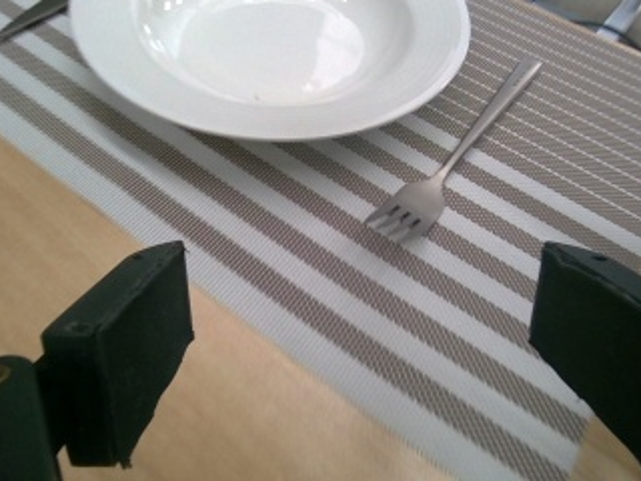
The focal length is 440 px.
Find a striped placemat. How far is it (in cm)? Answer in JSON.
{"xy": [401, 319], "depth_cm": 18.6}
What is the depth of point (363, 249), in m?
0.201
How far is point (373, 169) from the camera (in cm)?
22.6
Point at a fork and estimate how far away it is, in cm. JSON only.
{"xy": [411, 209], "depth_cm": 20.7}
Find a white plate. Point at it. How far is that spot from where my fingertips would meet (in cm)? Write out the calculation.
Where the fingertips would meet: at (356, 265), depth ≈ 11.2 cm
White plate: at (249, 69), depth ≈ 24.6 cm
Forward = object depth - fingertip depth = 24.6 - 11.2 = 13.4 cm
Right of the fingertips ≈ -5.0 cm
Down from the fingertips ≈ -10.3 cm
Straight-line distance = √(forward² + right² + down²) = √(13.4² + (-5.0)² + (-10.3)²) = 17.6 cm
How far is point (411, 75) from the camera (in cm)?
21.8
